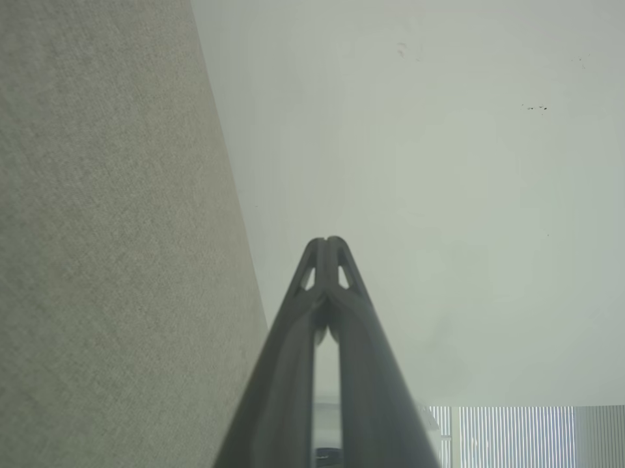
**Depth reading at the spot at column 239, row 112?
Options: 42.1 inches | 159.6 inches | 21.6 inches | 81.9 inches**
21.6 inches

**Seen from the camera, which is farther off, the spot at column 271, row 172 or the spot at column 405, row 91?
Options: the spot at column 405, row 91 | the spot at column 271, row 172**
the spot at column 271, row 172

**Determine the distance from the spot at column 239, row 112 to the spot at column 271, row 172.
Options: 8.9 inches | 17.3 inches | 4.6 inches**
4.6 inches

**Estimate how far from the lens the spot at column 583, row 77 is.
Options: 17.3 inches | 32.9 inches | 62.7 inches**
17.3 inches

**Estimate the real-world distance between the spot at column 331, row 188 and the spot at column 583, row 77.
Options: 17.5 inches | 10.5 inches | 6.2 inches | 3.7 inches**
17.5 inches

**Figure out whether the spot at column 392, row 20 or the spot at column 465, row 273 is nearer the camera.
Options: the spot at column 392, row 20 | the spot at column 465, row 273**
the spot at column 392, row 20

